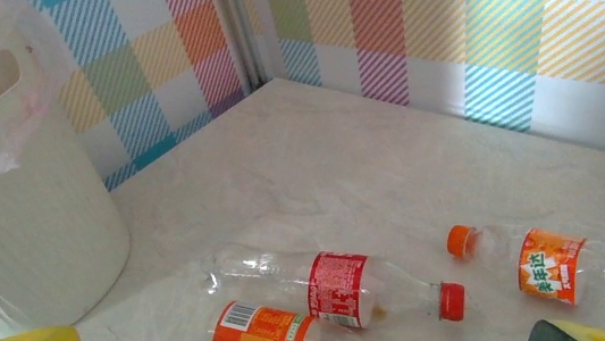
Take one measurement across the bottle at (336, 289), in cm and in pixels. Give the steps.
Real size ~ 24.4 cm
Opposite edges: (207, 278), (465, 300)
Size in pixels = sqrt((465 - 207)**2 + (300 - 278)**2) = 259 px
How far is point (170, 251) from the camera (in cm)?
54.1
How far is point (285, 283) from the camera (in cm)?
41.8
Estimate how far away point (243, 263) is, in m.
0.45
